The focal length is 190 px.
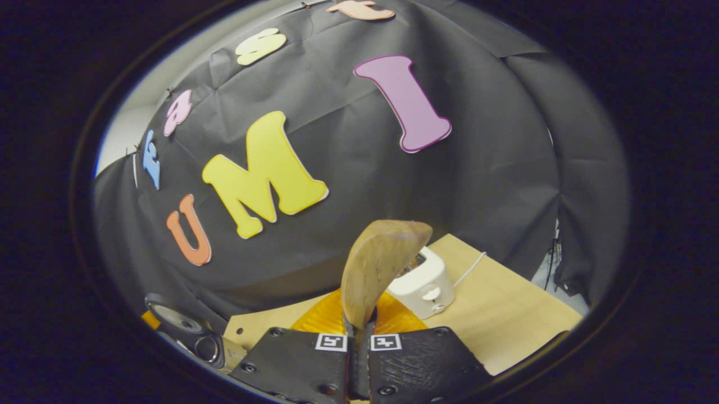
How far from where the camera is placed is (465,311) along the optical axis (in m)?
0.292

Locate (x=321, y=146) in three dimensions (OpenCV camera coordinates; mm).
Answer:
(-77, -186, 382)

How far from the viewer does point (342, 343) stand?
2.47 inches

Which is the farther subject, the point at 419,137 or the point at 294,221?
the point at 294,221

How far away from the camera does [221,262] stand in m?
0.527

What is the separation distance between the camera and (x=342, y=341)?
0.064 metres

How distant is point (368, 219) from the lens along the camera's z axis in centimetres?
45.0

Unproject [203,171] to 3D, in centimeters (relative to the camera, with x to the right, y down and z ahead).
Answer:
(-48.0, -16.8, 41.4)

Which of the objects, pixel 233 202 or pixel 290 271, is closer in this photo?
pixel 233 202

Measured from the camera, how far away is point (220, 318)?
25.75 inches

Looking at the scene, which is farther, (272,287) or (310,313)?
(272,287)

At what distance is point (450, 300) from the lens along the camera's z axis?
0.313 m

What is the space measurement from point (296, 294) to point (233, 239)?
30.5 cm

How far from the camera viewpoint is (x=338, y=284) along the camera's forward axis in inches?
22.20

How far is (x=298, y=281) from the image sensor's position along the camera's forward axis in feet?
1.773

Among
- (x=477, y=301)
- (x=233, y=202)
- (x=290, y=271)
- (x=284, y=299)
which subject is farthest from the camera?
(x=284, y=299)

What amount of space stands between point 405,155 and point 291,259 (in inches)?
17.13

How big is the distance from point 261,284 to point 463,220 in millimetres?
702

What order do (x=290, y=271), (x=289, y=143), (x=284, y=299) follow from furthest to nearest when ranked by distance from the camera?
1. (x=284, y=299)
2. (x=290, y=271)
3. (x=289, y=143)

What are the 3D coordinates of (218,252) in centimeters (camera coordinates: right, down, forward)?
(-49.0, 13.8, 51.5)

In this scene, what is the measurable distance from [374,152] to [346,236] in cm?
24.2

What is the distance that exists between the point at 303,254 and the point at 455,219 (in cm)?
45.9

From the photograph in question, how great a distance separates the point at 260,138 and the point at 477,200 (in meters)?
0.617
